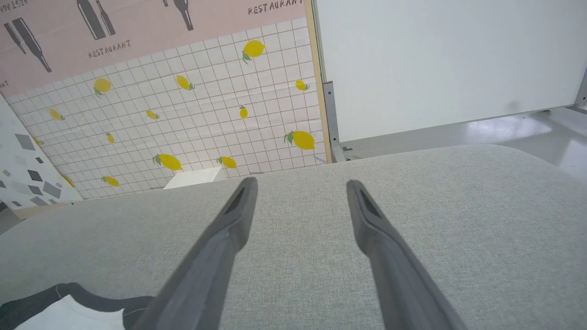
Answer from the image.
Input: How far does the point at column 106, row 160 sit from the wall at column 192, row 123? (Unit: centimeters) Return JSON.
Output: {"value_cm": 47.0}
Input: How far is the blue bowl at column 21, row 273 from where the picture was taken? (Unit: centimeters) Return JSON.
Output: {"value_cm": null}
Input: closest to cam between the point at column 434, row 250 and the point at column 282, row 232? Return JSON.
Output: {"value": "point at column 434, row 250"}
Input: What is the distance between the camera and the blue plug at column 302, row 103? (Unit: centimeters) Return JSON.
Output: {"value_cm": null}
